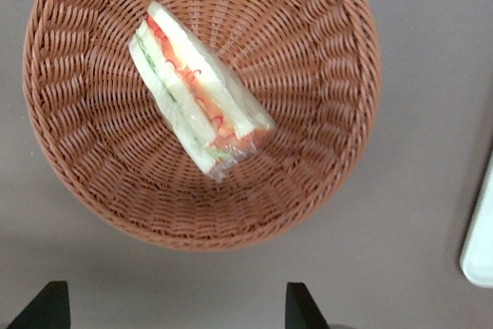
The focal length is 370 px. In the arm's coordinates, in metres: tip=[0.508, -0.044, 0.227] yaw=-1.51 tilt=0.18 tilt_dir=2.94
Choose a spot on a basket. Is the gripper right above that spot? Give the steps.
Basket: pixel (92, 175)
Going straight down, the gripper lands at: (204, 147)
Offset right in the image ≈ -0.105 m
Offset up in the image ≈ -0.017 m
Image right, in the arm's axes = (cos(yaw), sin(yaw)) = (cos(-1.51), sin(-1.51)) = (0.061, -0.998)
Image up, in the arm's axes = (-sin(yaw), cos(yaw)) = (0.998, 0.061)
Move = offset right * image right + offset up * image up = -0.105 * (0.061, -0.998) + (-0.017) * (0.998, 0.061) = (-0.023, 0.104) m
Goal = tip + move = (0.508, -0.044) + (-0.023, 0.104) = (0.485, 0.060) m
Length of the move = sqrt((-0.023)^2 + 0.104^2) = 0.107 m
Lined up (within 0.02 m)? 0.107 >= 0.02, so no
